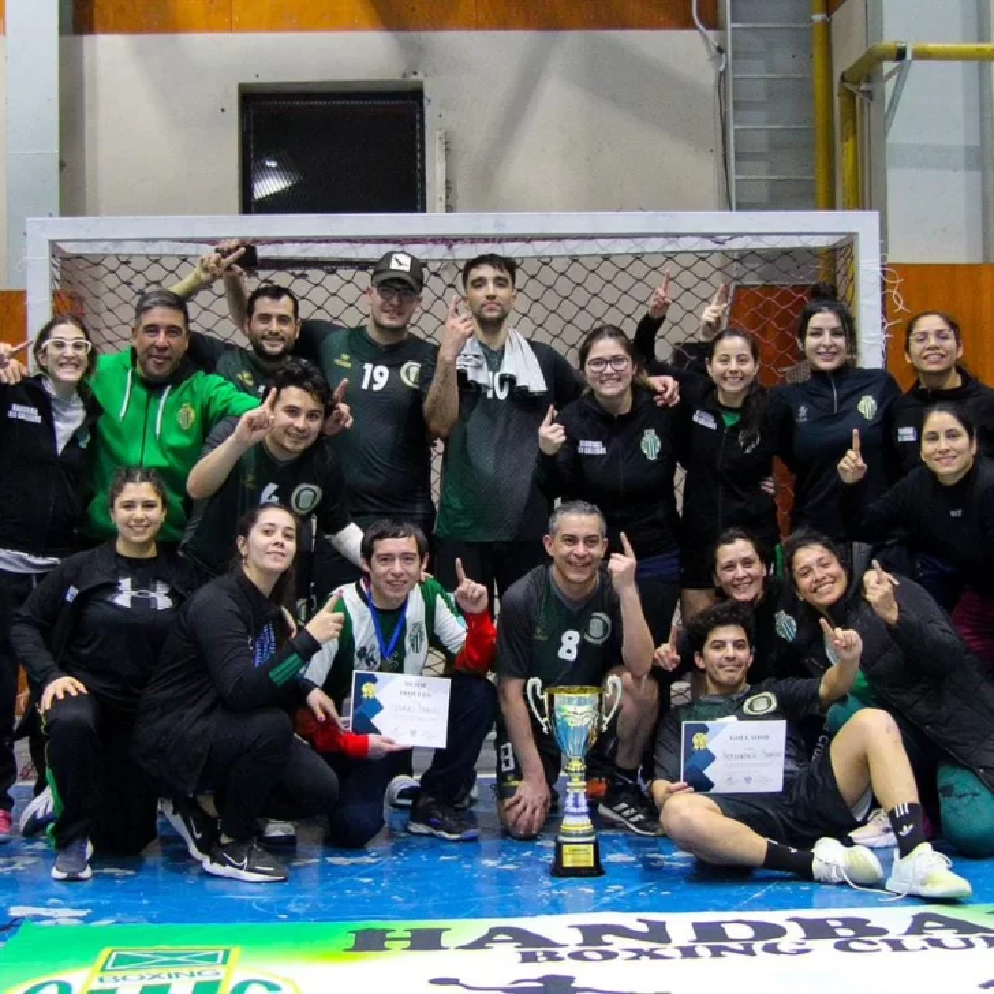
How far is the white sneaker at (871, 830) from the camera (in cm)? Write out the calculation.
Opposite edges: (849, 836), (895, 836)
True size across the line of sight: about 13.0 cm
Size in pixels = 895 - 849 = 46 px
Focal length: about 1370 px
Distance = focal length * true size / size in pixels = 1370 * 13.0 / 46 = 387.2 cm
